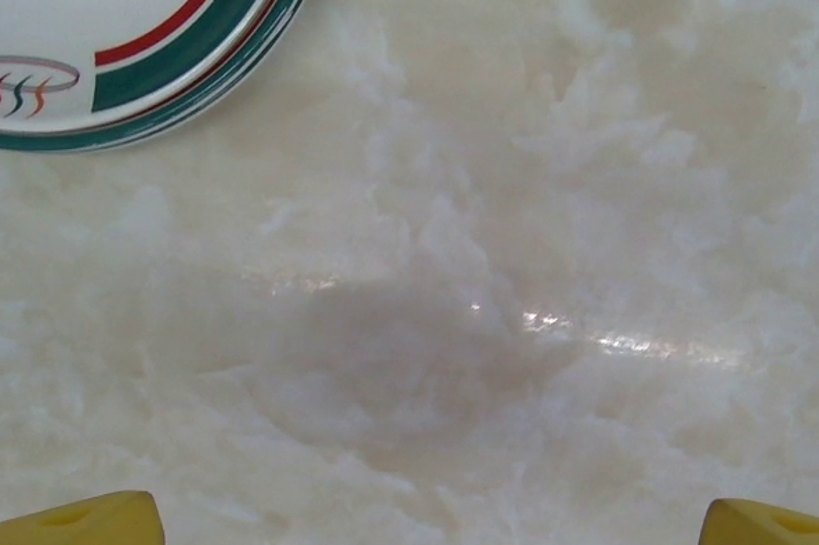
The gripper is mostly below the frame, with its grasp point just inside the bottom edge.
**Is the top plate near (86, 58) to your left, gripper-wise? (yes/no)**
yes

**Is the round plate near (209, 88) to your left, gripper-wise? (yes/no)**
yes

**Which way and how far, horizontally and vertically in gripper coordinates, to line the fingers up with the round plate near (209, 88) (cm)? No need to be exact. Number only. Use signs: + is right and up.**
(-7, 6)

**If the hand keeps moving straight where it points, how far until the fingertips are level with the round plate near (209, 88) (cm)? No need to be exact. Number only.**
12

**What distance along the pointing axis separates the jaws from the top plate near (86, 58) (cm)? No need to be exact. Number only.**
14

